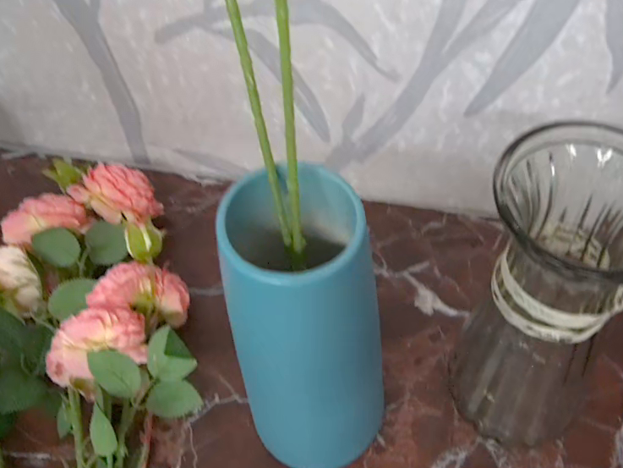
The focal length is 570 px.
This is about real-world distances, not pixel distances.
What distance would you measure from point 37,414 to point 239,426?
161mm

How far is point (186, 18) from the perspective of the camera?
51.6cm

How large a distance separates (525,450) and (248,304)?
0.867ft

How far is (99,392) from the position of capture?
43.3 centimetres

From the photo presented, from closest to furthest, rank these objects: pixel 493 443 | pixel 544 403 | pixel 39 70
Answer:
pixel 544 403 → pixel 493 443 → pixel 39 70

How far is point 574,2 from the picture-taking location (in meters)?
0.417

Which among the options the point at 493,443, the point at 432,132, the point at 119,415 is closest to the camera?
the point at 493,443

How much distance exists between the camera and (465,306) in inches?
19.22

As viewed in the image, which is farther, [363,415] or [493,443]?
[493,443]

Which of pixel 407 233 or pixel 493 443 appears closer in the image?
pixel 493 443

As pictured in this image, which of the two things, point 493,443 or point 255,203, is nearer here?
point 255,203

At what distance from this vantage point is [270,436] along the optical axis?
1.272ft

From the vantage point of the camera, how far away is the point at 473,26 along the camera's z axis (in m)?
0.451

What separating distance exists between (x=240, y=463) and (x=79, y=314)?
6.17 inches

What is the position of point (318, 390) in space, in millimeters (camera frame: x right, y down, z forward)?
(5, 84, 319)

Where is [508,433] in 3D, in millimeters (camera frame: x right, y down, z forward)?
(143, 136, 390)

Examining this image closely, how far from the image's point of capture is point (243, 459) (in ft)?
1.402

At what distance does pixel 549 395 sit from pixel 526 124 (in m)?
0.242

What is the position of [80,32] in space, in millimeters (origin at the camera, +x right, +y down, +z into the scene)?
(-204, -165, 558)

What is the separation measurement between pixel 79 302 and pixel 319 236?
0.263 meters

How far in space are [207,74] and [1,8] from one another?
186 mm

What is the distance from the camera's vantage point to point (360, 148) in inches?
22.23

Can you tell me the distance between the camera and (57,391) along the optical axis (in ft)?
1.478
